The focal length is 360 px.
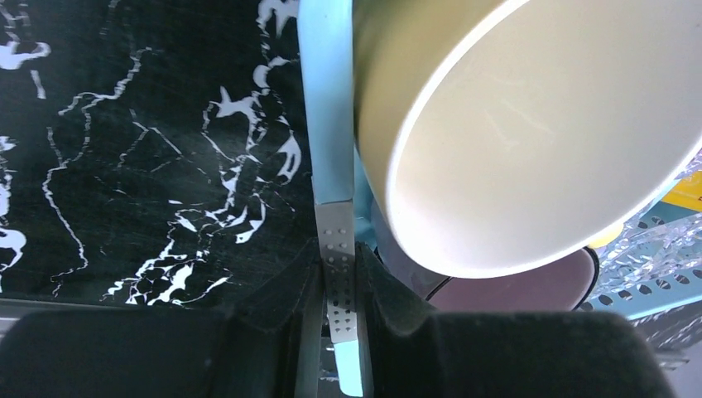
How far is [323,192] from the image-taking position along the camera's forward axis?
3.83 inches

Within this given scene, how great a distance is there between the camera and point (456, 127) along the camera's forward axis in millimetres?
101

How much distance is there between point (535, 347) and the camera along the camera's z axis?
0.03 m

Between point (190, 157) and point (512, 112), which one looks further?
point (190, 157)

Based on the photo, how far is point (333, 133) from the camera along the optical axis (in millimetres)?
86

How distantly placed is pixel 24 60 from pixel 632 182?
20.6 centimetres

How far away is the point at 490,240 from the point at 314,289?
0.05 m

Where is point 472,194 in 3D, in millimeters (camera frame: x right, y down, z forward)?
(36, -2, 101)

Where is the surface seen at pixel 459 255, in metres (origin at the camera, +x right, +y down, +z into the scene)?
(0.029, 0.014, 0.092)

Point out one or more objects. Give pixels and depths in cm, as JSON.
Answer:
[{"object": "yellow mug", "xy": [531, 141], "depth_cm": 10.1}]

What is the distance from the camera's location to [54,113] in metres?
0.15

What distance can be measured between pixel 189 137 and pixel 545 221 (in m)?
0.15

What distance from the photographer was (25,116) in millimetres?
145

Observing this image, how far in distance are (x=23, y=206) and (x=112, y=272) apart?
58mm

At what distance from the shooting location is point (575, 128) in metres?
0.10

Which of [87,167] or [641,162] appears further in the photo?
[87,167]

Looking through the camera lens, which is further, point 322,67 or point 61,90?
point 61,90

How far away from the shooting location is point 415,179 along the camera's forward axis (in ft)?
0.32
